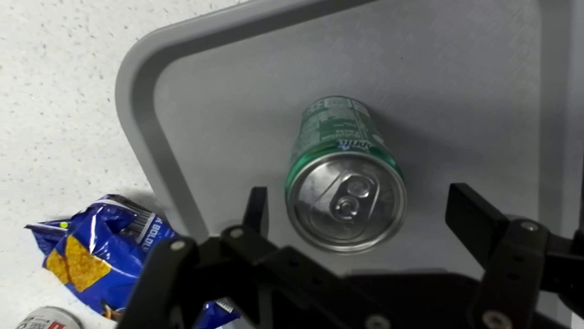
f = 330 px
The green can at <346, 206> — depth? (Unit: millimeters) 149mm.
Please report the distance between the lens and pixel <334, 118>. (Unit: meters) Roughly 0.180m from the viewpoint.
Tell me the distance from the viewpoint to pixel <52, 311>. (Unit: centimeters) I'd say 33.3cm.
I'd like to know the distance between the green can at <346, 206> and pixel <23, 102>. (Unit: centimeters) Estimated: 25.7cm.
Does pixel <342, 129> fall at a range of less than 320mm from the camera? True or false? true
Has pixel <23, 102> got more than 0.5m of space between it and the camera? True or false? false
